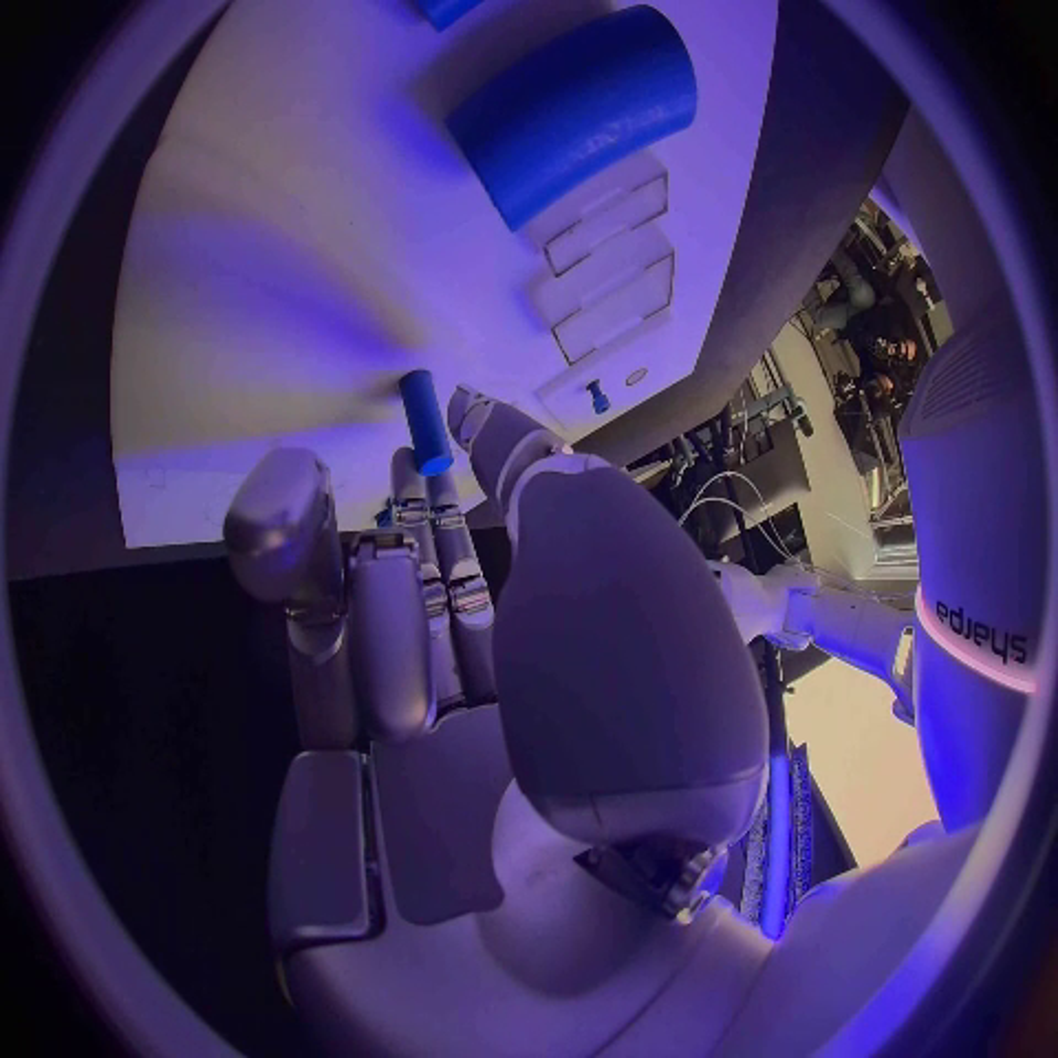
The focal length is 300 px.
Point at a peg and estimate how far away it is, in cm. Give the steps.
Location: (422, 417)
Endpoints: (412, 371), (438, 475)
Size in the image = sqrt((438 - 412)^2 + (475 - 371)^2) = 107 px
Real size: about 4.4 cm
Depth = focal length * real size / size in the image = 300 * 4.4 / 107 = 12.3 cm
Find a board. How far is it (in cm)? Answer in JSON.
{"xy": [287, 289], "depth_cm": 7.0}
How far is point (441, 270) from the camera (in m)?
0.098
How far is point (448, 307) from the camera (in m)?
0.115
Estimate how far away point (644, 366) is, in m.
0.238
